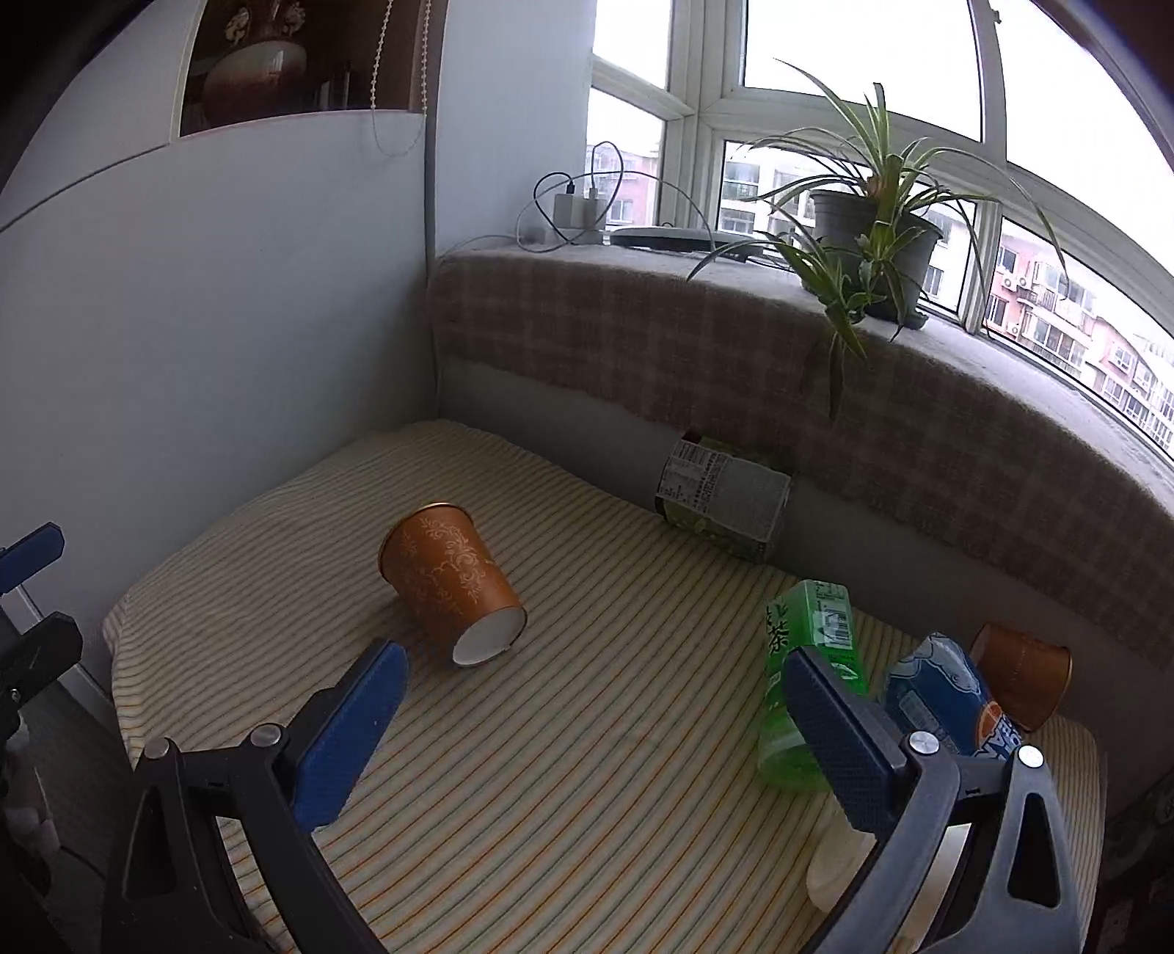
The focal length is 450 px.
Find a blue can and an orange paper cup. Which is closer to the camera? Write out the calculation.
Blue can: pixel (935, 690), depth ~ 18.8 cm
Orange paper cup: pixel (434, 558), depth ~ 24.6 cm
Comparison: 18.8 < 24.6
Answer: blue can
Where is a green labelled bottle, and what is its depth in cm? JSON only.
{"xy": [813, 614], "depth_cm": 23.4}
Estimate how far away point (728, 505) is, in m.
0.320
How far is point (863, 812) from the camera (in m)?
0.057
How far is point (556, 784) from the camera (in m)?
0.202
